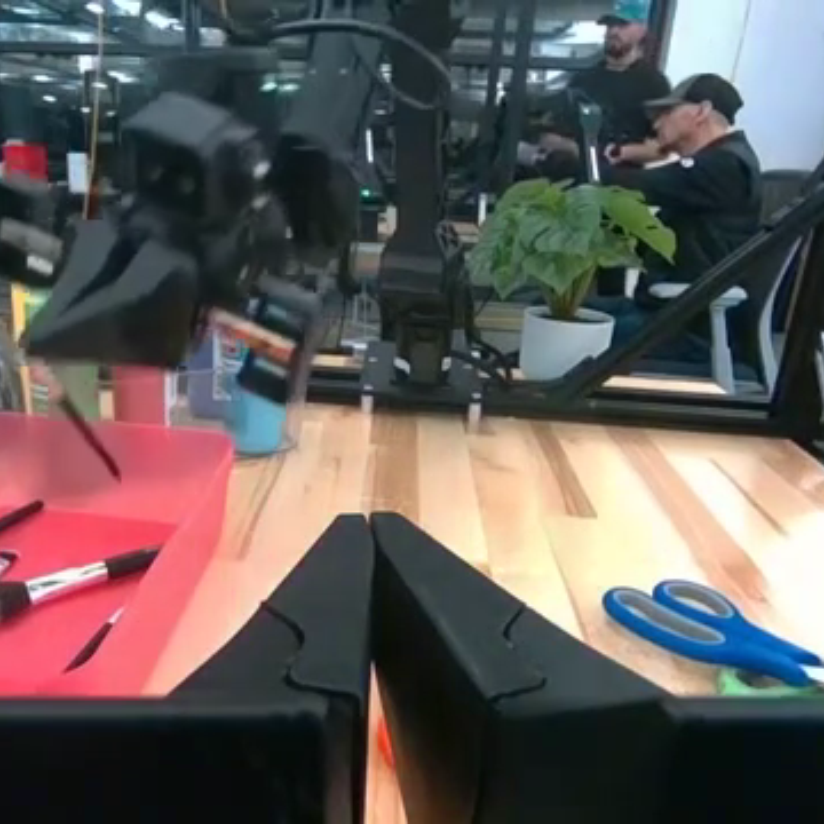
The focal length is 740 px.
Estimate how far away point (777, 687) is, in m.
0.371
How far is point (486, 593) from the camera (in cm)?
7.8
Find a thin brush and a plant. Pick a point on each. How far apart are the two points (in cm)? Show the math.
Thin brush: at (1, 598), depth ≈ 39.7 cm
Plant: at (566, 232), depth ≈ 76.6 cm
Difference in the image plane ≈ 52.1 cm
Depth difference = 76.6 - 39.7 = 36.9 cm
Straight-line distance = √(difference in the image plane² + depth difference²) = √(52.1² + 36.9²) = 63.8 cm
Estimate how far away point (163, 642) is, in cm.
38.7
